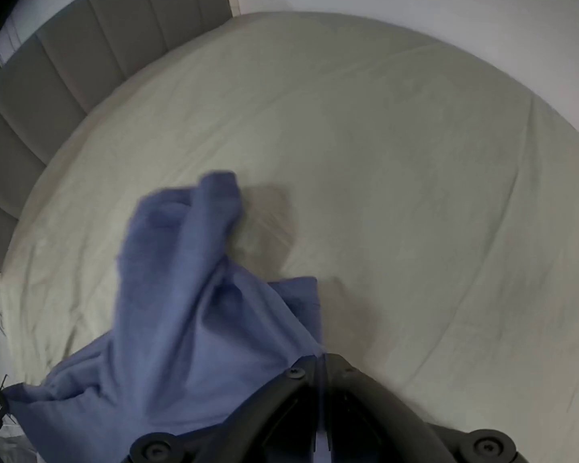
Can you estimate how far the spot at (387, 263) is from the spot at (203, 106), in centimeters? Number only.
31.9
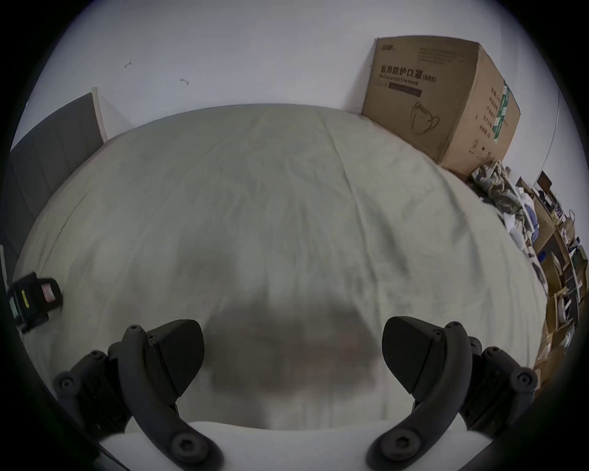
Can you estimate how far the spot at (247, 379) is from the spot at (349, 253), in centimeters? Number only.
11.9
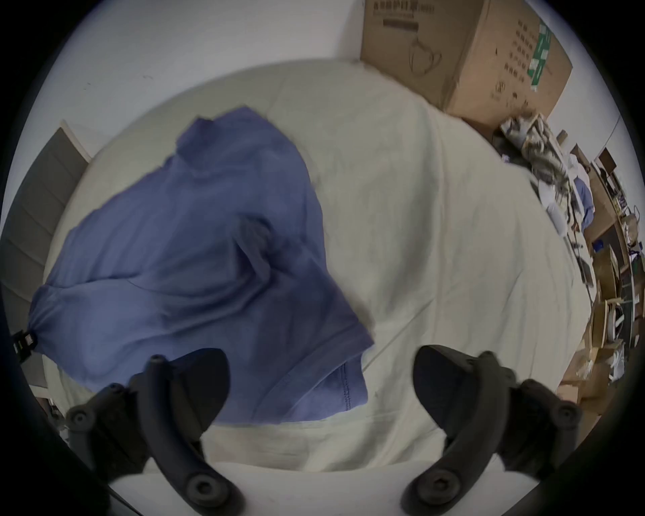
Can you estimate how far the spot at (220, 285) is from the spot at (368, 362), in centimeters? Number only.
14.3
